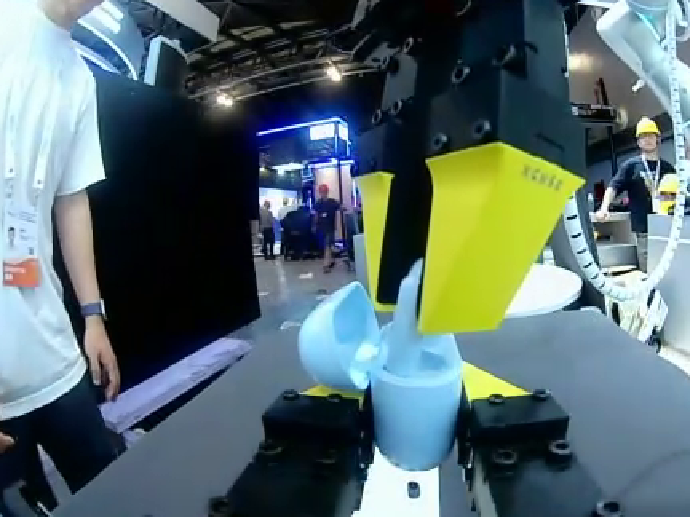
What's the camera's distance to the point at x=614, y=260 (centimeters)? -> Approx. 189.8cm
What's the camera's distance to the point at x=473, y=37 (centimeters)? -> Approx. 5.6cm
What's the camera's distance to the point at x=396, y=248 (centimeters)? -> Approx. 8.3cm
What's the camera's distance to the point at x=655, y=417 (centimeters)? -> Approx. 20.7cm
What's the camera's distance to the point at x=571, y=406 (centimeters)? -> Approx. 29.0cm
